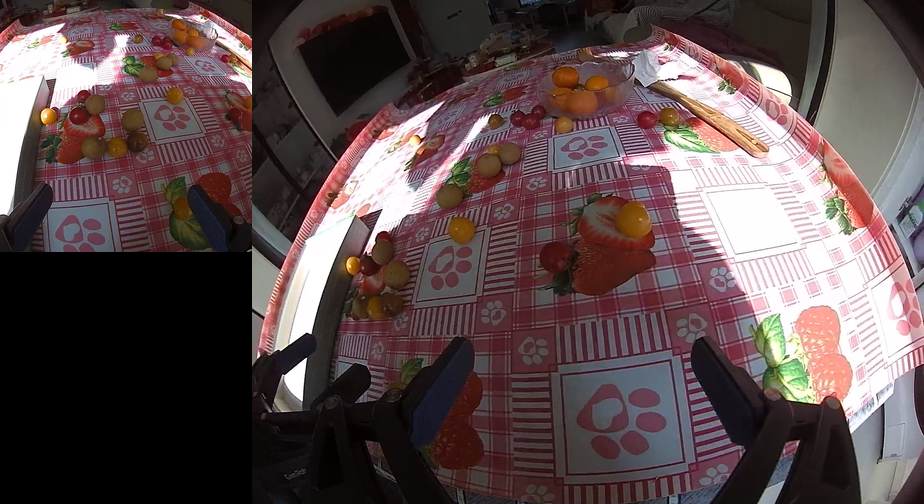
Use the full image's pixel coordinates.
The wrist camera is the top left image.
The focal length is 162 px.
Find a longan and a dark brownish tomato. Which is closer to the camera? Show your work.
Longan: pixel (94, 104), depth ≈ 19.0 cm
Dark brownish tomato: pixel (137, 142), depth ≈ 16.2 cm
Compare the depths: 16.2 < 19.0
Closer to the camera: dark brownish tomato
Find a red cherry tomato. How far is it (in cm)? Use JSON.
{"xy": [78, 115], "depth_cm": 18.6}
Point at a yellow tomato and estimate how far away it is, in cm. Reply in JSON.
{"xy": [48, 116], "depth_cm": 18.8}
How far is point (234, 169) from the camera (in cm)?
15.3
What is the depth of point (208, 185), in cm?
14.7
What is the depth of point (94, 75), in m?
0.25
